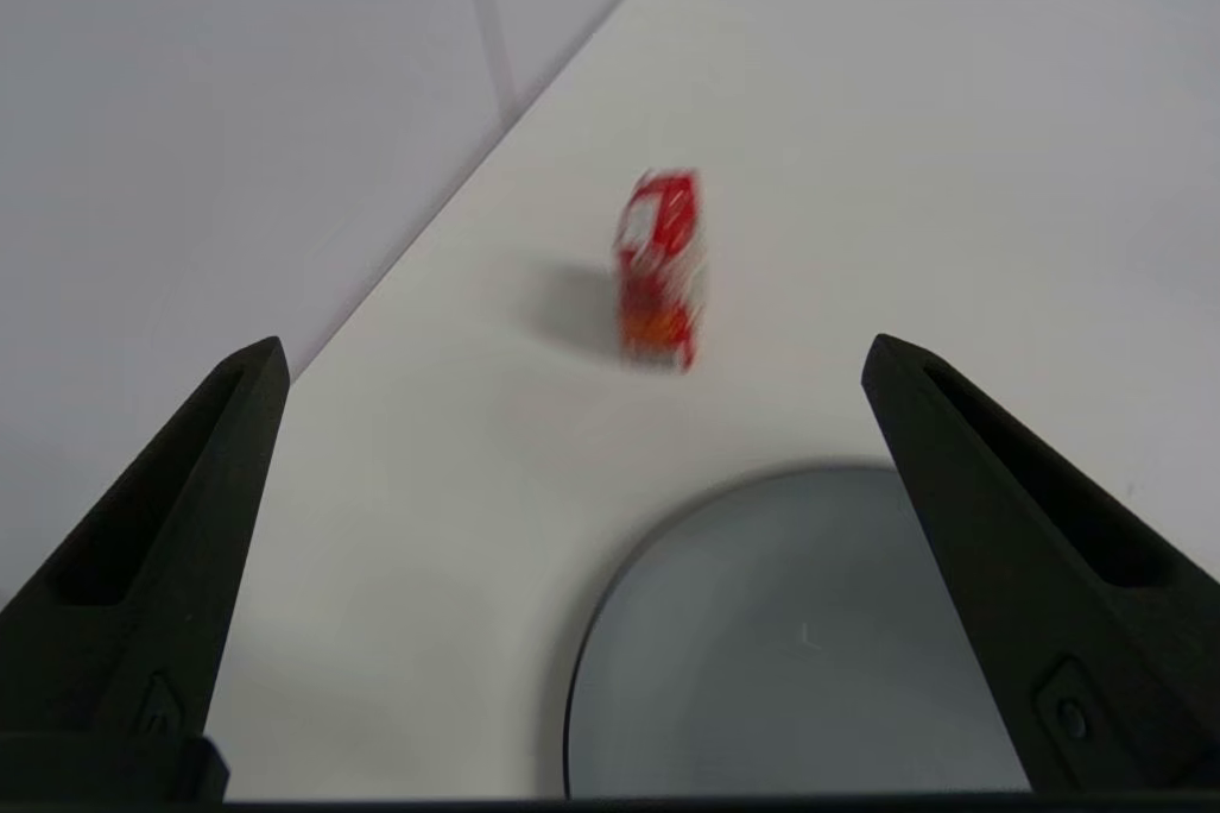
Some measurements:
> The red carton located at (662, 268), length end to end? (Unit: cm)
Approx. 9.7 cm.
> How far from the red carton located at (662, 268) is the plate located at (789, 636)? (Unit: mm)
Approx. 162 mm.
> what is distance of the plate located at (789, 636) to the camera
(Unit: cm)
Approx. 30.4 cm.
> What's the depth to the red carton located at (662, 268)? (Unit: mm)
Approx. 338 mm.
